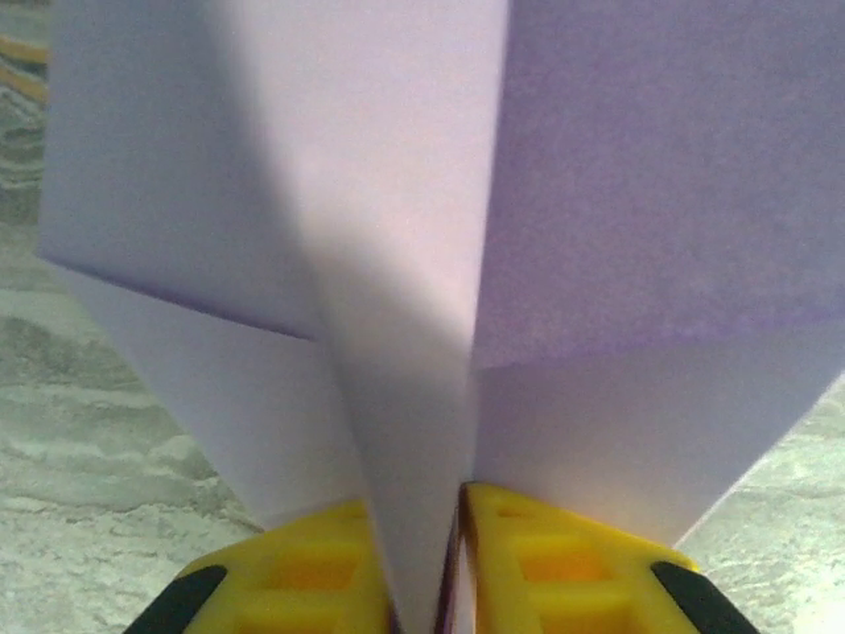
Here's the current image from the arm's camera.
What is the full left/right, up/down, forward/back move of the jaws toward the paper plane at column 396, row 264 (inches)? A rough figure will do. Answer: left: 0 inches / up: 2 inches / forward: 0 inches
